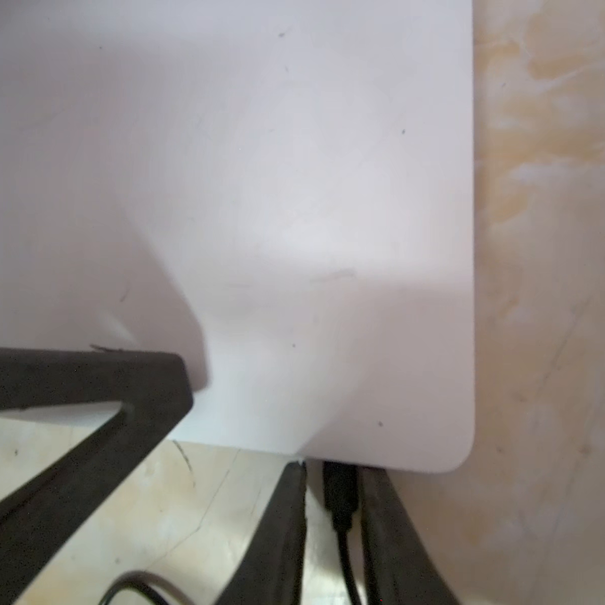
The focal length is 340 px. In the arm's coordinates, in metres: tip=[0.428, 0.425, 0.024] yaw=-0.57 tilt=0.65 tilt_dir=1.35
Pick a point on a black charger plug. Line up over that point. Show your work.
Black charger plug: pixel (339, 492)
Going straight down, the gripper lands at: (330, 490)
Offset right in the picture ≈ 0.004 m
Offset up in the picture ≈ 0.000 m
Picture right, in the arm's axes = (cos(yaw), sin(yaw)) = (cos(-0.57), sin(-0.57)) = (0.842, -0.540)
Picture up, in the arm's axes = (-sin(yaw), cos(yaw)) = (0.540, 0.842)
Move = offset right × picture right + offset up × picture up = 0.004 × (0.842, -0.540) + 0.000 × (0.540, 0.842) = (0.003, -0.002) m
New position = tip + move = (0.428, 0.425) + (0.003, -0.002) = (0.431, 0.423) m
Length of the move = √(0.003² + (-0.002)²) = 0.004 m
Already lined up (within 0.02 m)? 0.004 < 0.02, so yes
